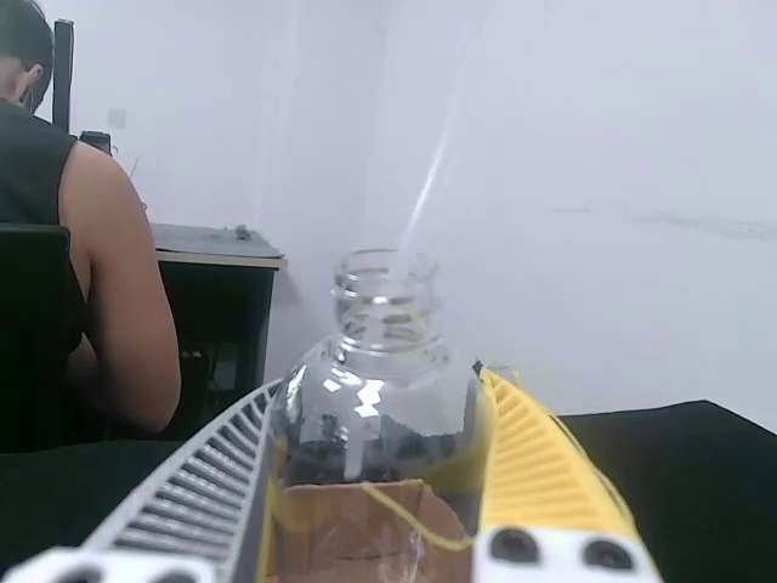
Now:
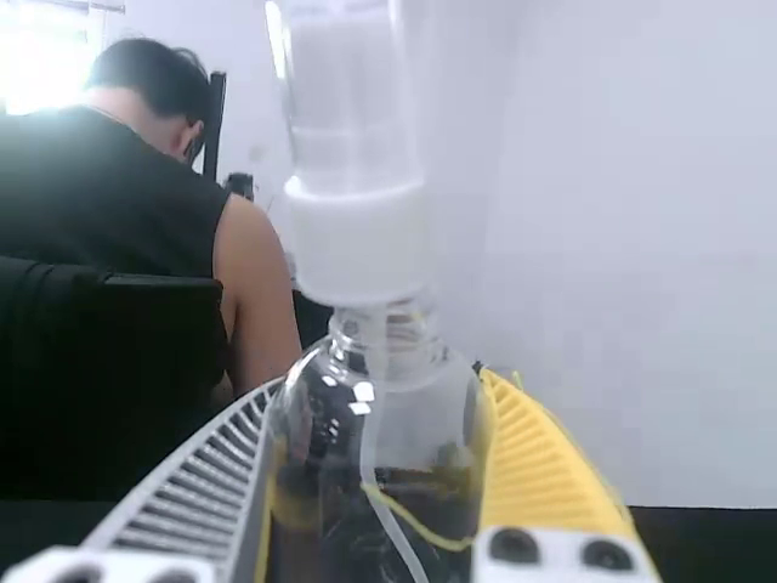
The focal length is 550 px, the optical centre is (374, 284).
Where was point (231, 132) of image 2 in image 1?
[86, 95]
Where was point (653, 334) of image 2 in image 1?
[510, 283]
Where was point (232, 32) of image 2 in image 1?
out of view
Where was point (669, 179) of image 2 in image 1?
[520, 140]
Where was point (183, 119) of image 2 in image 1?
[18, 63]
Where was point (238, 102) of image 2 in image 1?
[92, 62]
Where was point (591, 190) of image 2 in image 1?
[455, 154]
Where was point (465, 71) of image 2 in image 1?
[335, 38]
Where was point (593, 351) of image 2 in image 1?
[460, 304]
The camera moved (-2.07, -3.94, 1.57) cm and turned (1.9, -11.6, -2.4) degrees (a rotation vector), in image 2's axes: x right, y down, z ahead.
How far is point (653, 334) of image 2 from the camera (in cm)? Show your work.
Match in image 1: (510, 283)
Lens distortion: small
With the camera's turn undone = (510, 283) rotated by (-1.9, 11.6, 2.4) degrees = (636, 311)
Disparity in y = 311 − 334 = -23 px
Pixels from centre = 311 − 284 = 27 px
Depth = (focal length × move down − pixels from centre × move ahead) / disparity = (550 × (-3.94) − 27 × 1.57) / (-23) = (-2167 − 42.39) / (-23) = -2209.39 / (-23) = 96.1 cm
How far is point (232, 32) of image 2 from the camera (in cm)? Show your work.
Match in image 1: out of view, so can't triangulate
Estimated depth ≈ 161.5 cm
